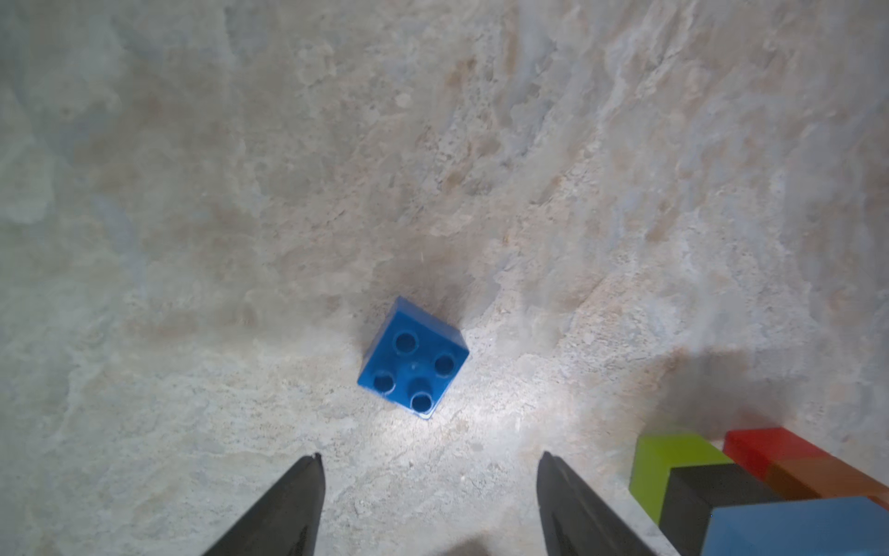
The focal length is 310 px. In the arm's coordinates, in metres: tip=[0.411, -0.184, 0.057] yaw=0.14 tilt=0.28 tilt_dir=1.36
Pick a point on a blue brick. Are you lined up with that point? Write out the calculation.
Blue brick: at (414, 358)
Going straight down, the gripper lands at: (423, 400)
Error right in the image ~ -0.005 m
Error up in the image ~ 0.025 m
Image right, in the arm's axes = (cos(yaw), sin(yaw)) = (cos(0.14), sin(0.14)) = (0.990, 0.140)
Image up, in the arm's axes = (-sin(yaw), cos(yaw)) = (-0.140, 0.990)
Move = error right * image right + error up * image up = -0.005 * (0.990, 0.140) + 0.025 * (-0.140, 0.990) = (-0.008, 0.024) m
New position = tip + move = (0.411, -0.184) + (-0.008, 0.024) = (0.403, -0.160) m
Distance to move = sqrt((-0.008)**2 + 0.024**2) = 0.025 m
Lined up (within 0.02 m)? 0.025 >= 0.02, so no
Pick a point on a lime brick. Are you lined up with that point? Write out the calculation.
Lime brick: at (668, 458)
Going straight down, the gripper lands at: (423, 400)
Error right in the image ~ 0.107 m
Error up in the image ~ -0.027 m
Image right, in the arm's axes = (cos(yaw), sin(yaw)) = (cos(0.14), sin(0.14)) = (0.990, 0.140)
Image up, in the arm's axes = (-sin(yaw), cos(yaw)) = (-0.140, 0.990)
Move = error right * image right + error up * image up = 0.107 * (0.990, 0.140) + (-0.027) * (-0.140, 0.990) = (0.110, -0.012) m
New position = tip + move = (0.411, -0.184) + (0.110, -0.012) = (0.521, -0.196) m
Distance to move = sqrt(0.110**2 + (-0.012)**2) = 0.111 m
Lined up (within 0.02 m)? 0.111 >= 0.02, so no
